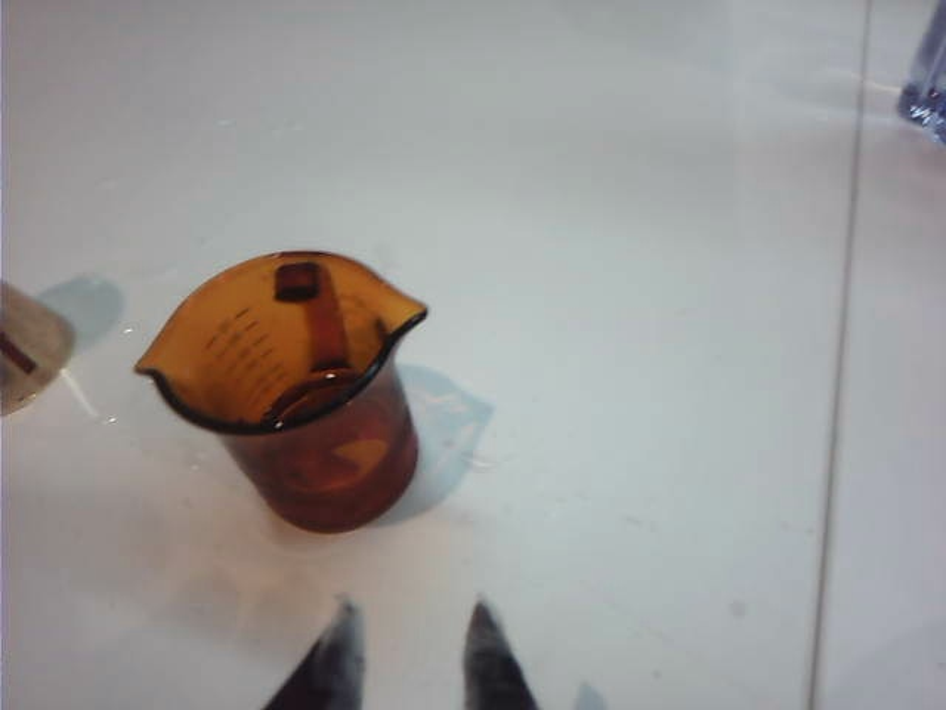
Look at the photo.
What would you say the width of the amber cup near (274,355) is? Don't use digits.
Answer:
eight centimetres
